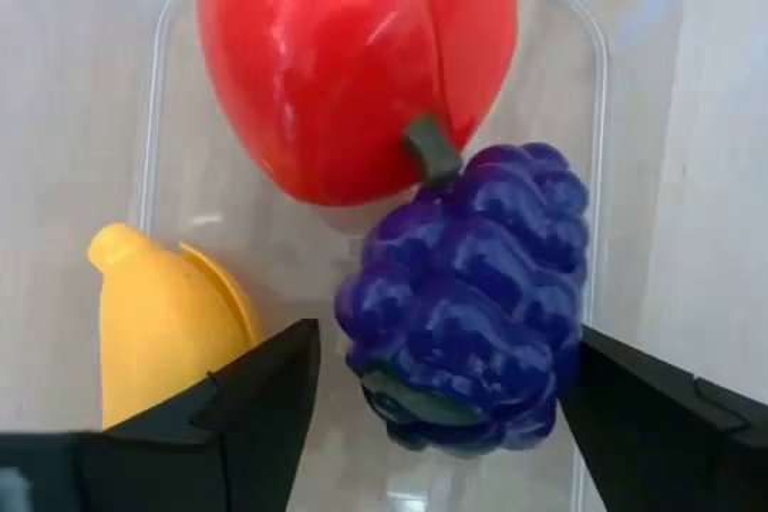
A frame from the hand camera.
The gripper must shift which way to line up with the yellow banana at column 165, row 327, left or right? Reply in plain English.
I'd say left.
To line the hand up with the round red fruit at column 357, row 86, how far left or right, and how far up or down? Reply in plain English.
1.6cm left and 5.6cm up in the gripper frame.
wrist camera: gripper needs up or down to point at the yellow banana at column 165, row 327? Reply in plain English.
Shift up.
